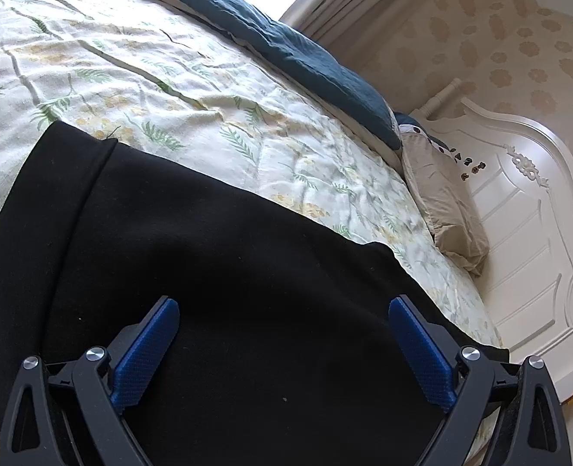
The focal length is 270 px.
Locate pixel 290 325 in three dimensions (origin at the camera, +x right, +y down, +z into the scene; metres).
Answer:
(0.002, 0.053, 0.147)

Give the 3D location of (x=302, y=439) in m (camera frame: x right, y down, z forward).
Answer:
(0.009, 0.107, 0.107)

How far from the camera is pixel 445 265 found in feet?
1.906

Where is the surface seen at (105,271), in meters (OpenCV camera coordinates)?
(-0.078, 0.017, 0.095)

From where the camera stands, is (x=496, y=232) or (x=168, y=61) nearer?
(x=168, y=61)

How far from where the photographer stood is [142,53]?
23.9cm

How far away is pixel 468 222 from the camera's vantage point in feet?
2.313

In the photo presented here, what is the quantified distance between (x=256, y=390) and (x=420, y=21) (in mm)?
1870

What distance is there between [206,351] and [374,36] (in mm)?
1730

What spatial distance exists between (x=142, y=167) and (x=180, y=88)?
0.180 m

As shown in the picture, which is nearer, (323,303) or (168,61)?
(323,303)

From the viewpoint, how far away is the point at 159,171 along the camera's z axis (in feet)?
0.434

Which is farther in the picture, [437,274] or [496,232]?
[496,232]

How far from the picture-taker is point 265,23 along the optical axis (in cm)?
58.2

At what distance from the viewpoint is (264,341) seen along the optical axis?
13.3 centimetres

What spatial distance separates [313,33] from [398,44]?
1.787 ft

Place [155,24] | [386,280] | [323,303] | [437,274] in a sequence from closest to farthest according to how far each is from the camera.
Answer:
[323,303] → [386,280] → [155,24] → [437,274]

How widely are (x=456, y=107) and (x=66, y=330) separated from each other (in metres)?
1.705

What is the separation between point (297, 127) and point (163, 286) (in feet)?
1.239

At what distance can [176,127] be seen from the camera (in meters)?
0.203

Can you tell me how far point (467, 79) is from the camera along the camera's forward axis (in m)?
1.136

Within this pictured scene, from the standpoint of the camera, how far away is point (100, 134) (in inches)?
5.52

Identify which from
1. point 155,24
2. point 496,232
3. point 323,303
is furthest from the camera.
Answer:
point 496,232
